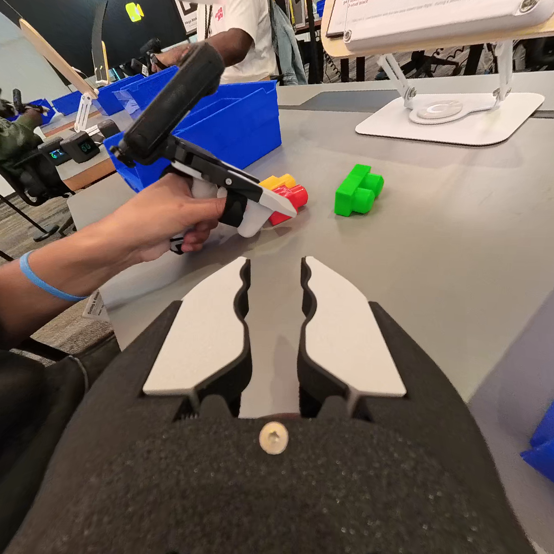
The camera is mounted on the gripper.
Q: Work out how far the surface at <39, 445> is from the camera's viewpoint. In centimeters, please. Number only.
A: 23.1
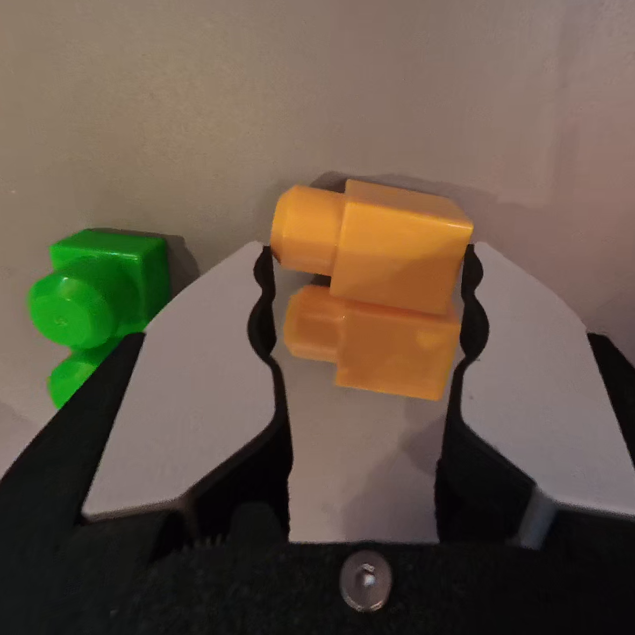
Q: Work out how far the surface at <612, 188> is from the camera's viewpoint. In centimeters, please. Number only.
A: 13.5
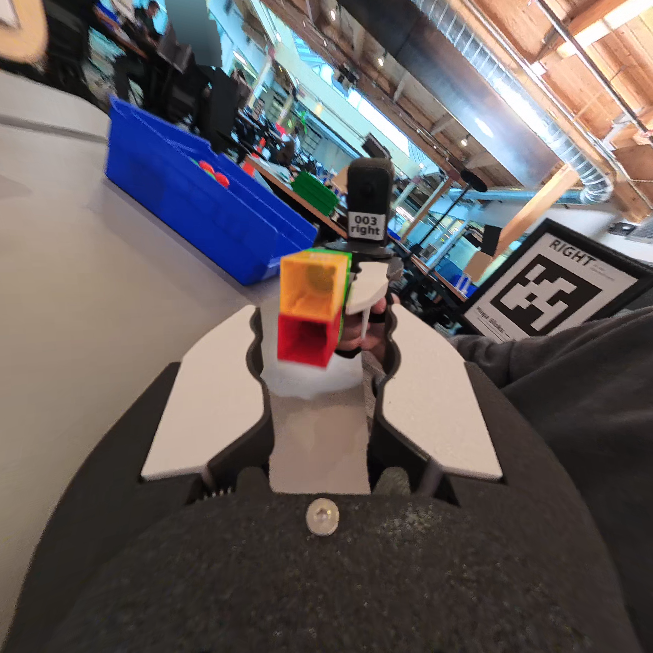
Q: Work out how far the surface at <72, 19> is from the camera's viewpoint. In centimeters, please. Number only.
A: 193.0
